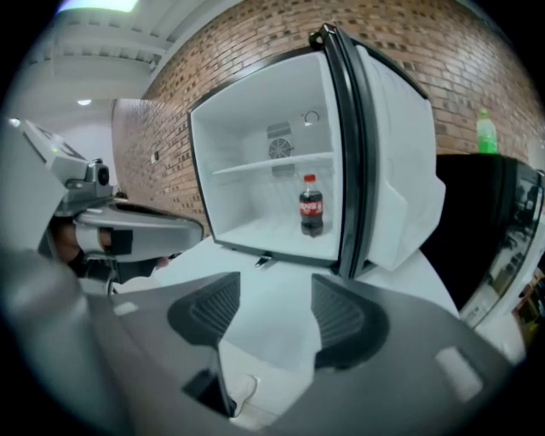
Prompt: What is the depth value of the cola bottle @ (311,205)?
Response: Approx. 11.7 in.

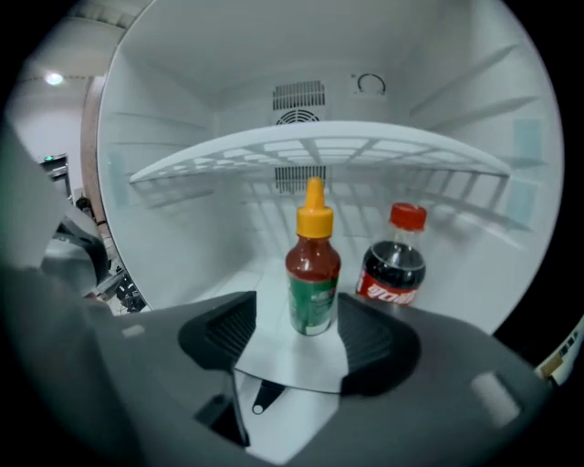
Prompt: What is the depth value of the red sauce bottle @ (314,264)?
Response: Approx. 4.4 in.

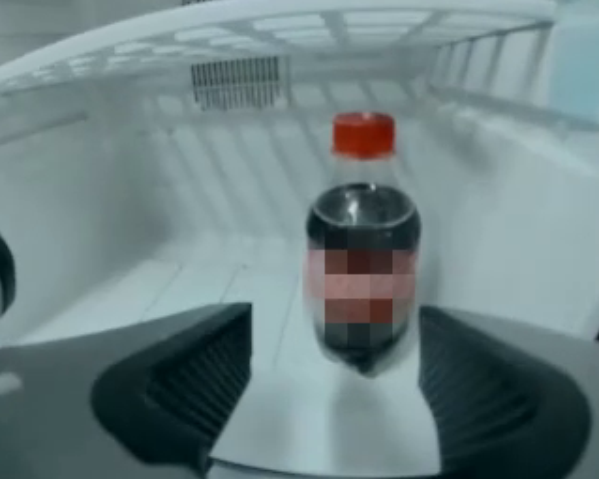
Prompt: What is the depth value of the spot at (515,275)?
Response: Approx. 3.7 in.

